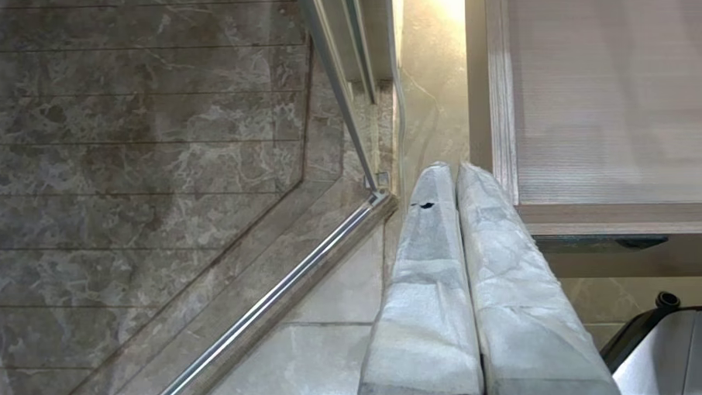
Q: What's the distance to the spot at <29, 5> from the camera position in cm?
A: 79.6 cm
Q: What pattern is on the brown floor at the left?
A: Marble-like veins with straight parallel lines
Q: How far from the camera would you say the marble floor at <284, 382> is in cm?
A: 62.1 cm
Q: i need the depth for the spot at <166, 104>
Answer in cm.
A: 72.6 cm
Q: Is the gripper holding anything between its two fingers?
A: No, nothing
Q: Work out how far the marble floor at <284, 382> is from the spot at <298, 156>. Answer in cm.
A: 28.9 cm
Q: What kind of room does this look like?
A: A bathroom with a shower area
